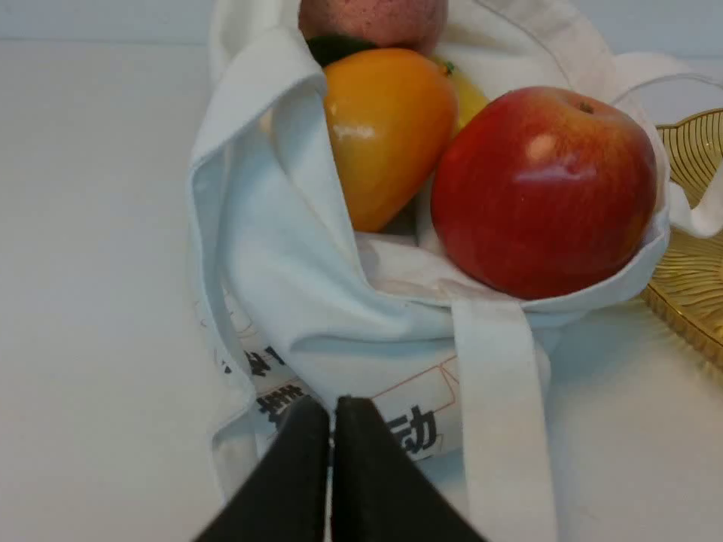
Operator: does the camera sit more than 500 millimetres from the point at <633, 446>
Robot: No.
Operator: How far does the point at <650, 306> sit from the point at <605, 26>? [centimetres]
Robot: 31.3 centimetres or so.
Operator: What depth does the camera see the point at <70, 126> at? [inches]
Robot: Roughly 17.6 inches.
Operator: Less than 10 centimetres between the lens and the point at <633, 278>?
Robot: No.
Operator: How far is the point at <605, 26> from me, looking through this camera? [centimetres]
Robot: The camera is 55.9 centimetres from the point at <605, 26>.
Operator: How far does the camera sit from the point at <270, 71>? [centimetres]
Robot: I'd say 21.6 centimetres.
